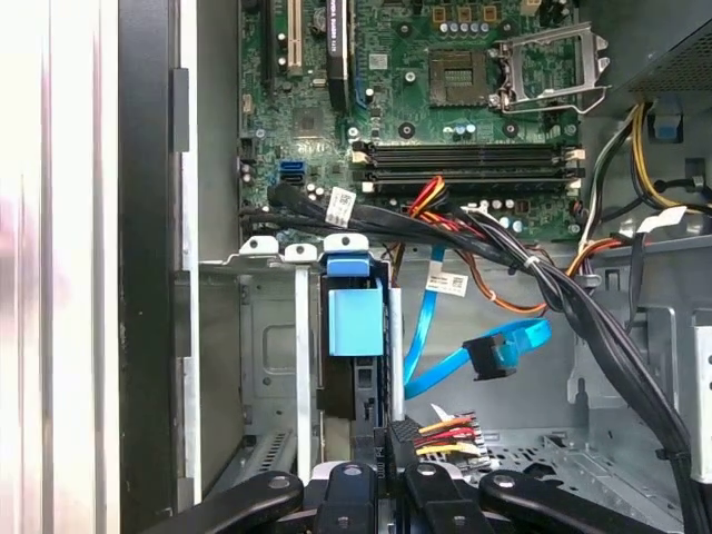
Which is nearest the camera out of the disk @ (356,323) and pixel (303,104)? The disk @ (356,323).
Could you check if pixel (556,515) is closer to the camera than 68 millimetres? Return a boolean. False
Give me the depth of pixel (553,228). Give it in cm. 31.7 centimetres.
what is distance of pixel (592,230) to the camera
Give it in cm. 30.6 centimetres.
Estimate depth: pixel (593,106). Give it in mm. 297 millimetres.
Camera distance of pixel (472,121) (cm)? 31.9 centimetres.
